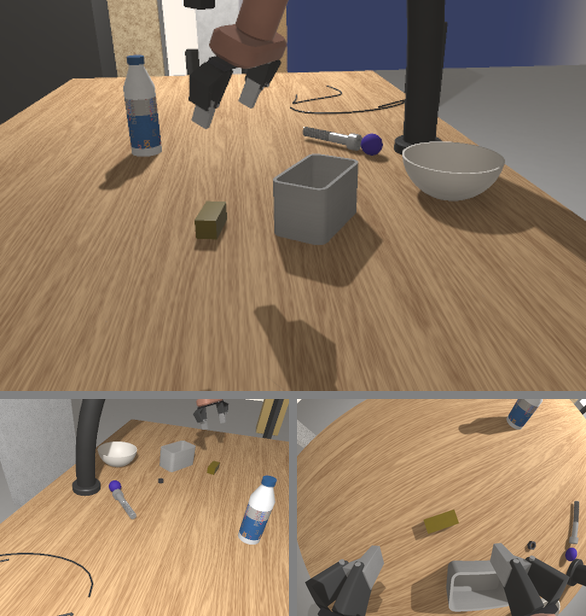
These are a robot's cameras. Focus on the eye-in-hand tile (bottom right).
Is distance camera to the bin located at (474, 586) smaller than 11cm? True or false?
False.

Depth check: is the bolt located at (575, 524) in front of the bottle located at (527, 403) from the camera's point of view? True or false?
False.

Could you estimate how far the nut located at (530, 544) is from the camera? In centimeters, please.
Approx. 25.8cm.

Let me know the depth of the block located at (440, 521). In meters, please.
Approx. 0.245m.

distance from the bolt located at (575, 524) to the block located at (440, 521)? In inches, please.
Approx. 15.5in.

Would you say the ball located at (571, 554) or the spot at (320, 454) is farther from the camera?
The spot at (320, 454).

